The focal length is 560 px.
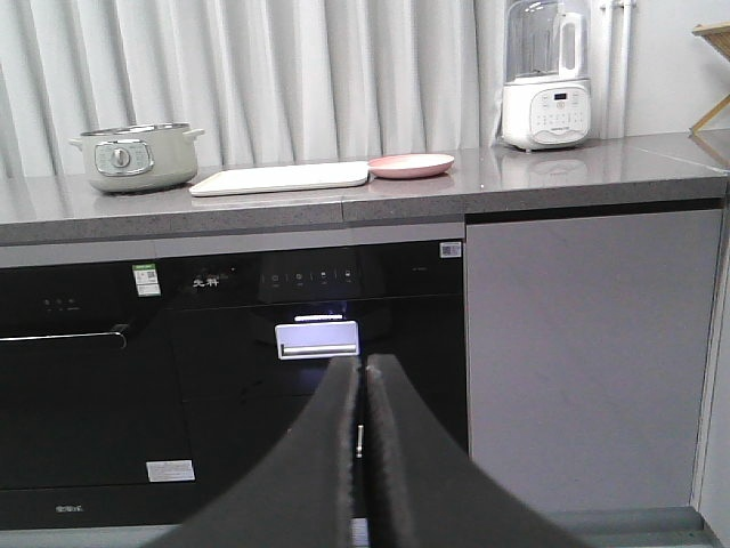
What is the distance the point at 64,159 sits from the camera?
173.7 cm

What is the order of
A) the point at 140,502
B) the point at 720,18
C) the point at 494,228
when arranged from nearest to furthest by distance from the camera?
the point at 494,228
the point at 140,502
the point at 720,18

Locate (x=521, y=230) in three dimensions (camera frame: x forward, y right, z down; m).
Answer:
(1.049, 0.294, -0.050)

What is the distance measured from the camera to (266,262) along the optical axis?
1077mm

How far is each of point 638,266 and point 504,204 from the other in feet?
0.925

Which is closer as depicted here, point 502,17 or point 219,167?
point 502,17

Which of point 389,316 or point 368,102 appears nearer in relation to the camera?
point 389,316

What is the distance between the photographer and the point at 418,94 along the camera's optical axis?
1.581 m

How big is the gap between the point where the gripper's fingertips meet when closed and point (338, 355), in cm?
101.5

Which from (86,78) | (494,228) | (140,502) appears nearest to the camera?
(494,228)

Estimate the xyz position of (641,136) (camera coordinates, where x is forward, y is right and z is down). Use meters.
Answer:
(1.562, 0.764, -0.332)

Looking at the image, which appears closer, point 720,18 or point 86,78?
point 720,18

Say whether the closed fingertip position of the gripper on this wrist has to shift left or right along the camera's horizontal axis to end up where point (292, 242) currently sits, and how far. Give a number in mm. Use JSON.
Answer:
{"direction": "left", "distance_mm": 133}

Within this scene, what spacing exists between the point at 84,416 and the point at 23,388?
0.131 m

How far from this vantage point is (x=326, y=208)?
1.033 m

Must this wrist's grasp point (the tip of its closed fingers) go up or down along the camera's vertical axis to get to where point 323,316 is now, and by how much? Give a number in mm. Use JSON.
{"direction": "down", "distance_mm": 86}

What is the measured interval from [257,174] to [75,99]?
0.649 metres

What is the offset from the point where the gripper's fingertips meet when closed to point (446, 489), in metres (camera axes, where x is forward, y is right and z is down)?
(-0.049, 0.010, -0.001)

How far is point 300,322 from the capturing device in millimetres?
1108

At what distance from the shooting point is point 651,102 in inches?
61.82

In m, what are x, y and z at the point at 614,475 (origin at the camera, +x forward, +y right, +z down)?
(1.216, 0.536, 0.465)

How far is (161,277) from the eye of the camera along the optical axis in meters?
1.095

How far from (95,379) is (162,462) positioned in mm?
236

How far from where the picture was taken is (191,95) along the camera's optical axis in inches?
65.17

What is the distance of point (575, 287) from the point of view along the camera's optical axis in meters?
1.079

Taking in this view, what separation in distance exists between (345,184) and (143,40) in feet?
2.784

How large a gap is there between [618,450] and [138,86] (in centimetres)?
155.9
